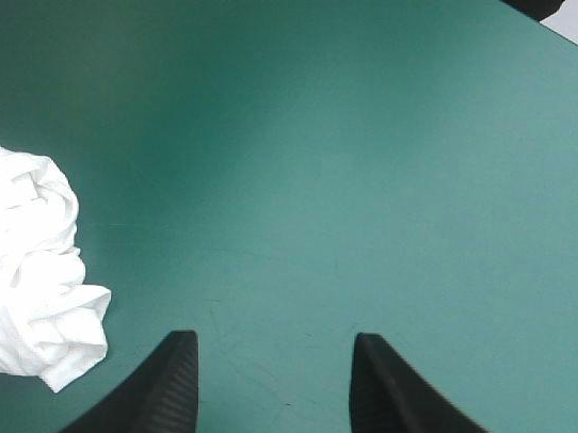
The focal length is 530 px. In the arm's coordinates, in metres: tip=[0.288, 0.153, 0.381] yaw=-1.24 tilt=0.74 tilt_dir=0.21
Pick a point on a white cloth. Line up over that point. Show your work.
White cloth: pixel (11, 304)
Where the gripper would land: (222, 414)
Gap right in the picture: about -0.160 m
Gap up in the picture: about 0.073 m
Picture right, in the arm's axes = (cos(yaw), sin(yaw)) = (cos(-1.24), sin(-1.24)) = (0.325, -0.946)
Picture up, in the arm's axes = (-sin(yaw), cos(yaw)) = (0.946, 0.325)
Move = gap right * picture right + gap up * picture up = -0.160 * (0.325, -0.946) + 0.073 * (0.946, 0.325) = (0.017, 0.175) m
Goal = tip + move = (0.288, 0.153) + (0.017, 0.175) = (0.305, 0.328) m
Length of the move = sqrt(0.017^2 + 0.175^2) = 0.176 m
Lined up to begin with (within 0.02 m)? 0.176 >= 0.02, so no
